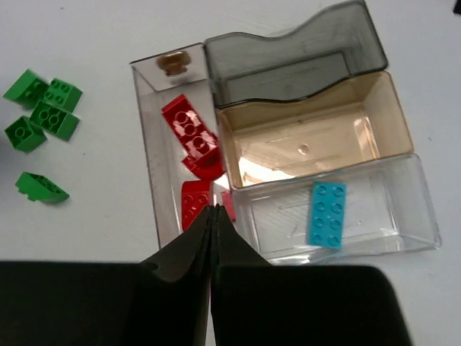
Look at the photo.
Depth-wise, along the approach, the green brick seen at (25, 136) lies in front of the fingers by 19 centimeters.
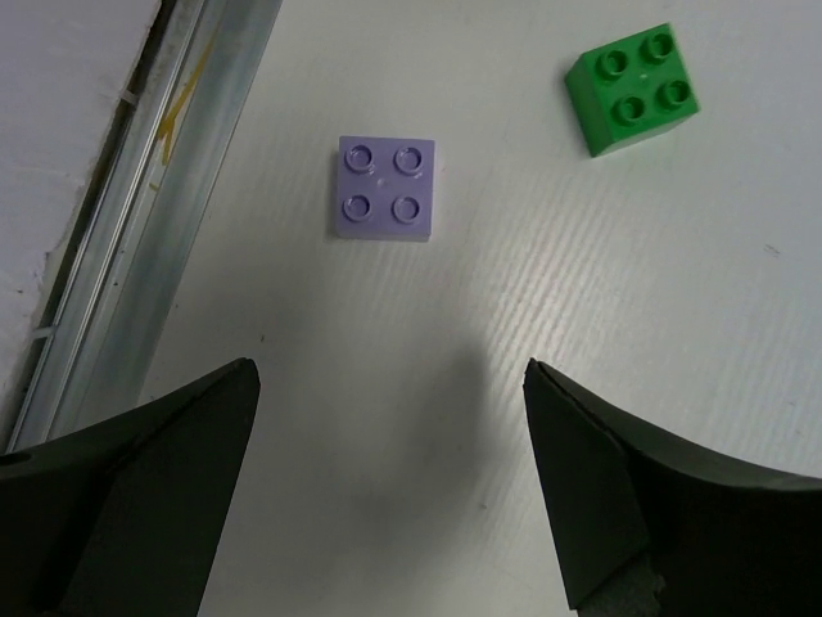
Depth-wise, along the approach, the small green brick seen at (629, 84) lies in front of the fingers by 8 centimeters.
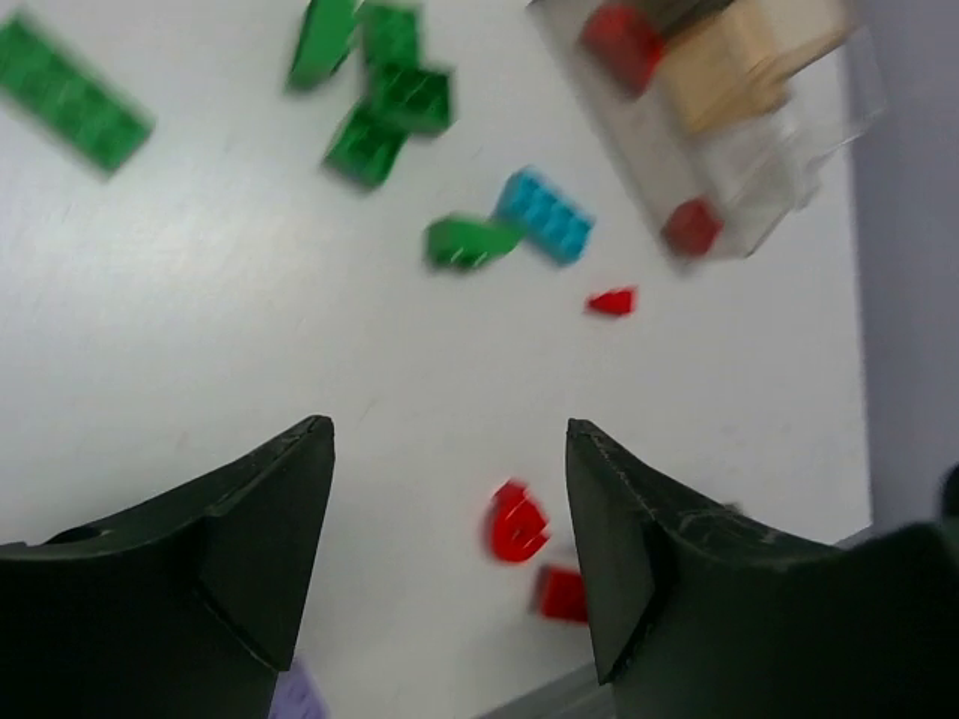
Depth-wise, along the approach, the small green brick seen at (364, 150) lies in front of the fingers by 21 centimeters.
